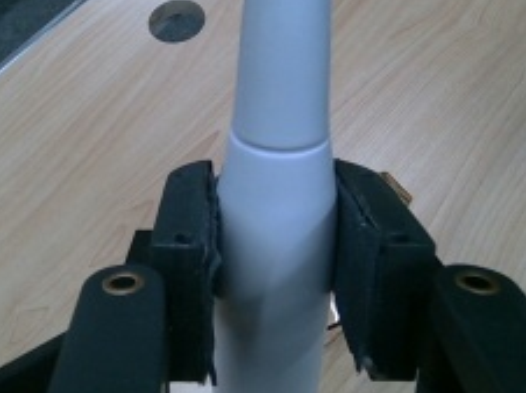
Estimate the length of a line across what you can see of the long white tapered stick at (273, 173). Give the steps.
Physical span ≈ 2.0 cm
Opposite edges: (222, 173), (334, 175)
Span in the image = √((334 − 222)² + (175 − 173)²) = 112 px
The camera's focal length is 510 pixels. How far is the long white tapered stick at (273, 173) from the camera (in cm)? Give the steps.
Distance = focal length × physical span ÷ span in the image = 510 × 2.0 ÷ 112 = 9.1 cm
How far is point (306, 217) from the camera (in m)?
0.087
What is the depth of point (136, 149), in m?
0.381
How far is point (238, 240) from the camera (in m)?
0.091
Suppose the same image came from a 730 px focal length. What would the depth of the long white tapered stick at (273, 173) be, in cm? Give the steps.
Distance = focal length × physical span ÷ span in the image = 730 × 2.0 ÷ 112 = 13.0 cm
